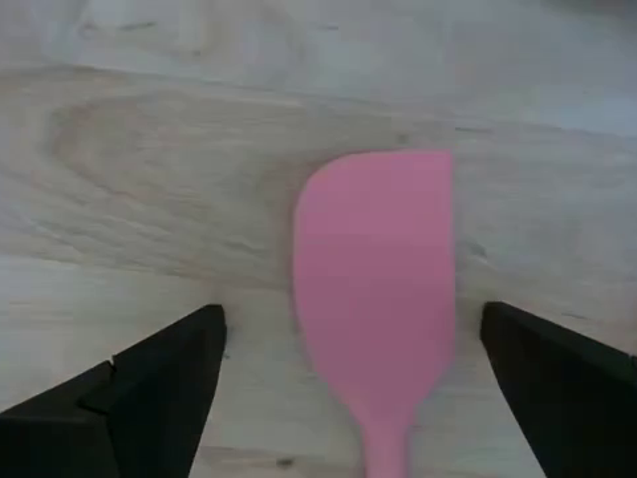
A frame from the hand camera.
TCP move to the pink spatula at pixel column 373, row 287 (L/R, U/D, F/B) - right by 4mm, up by 15mm, back by 13mm
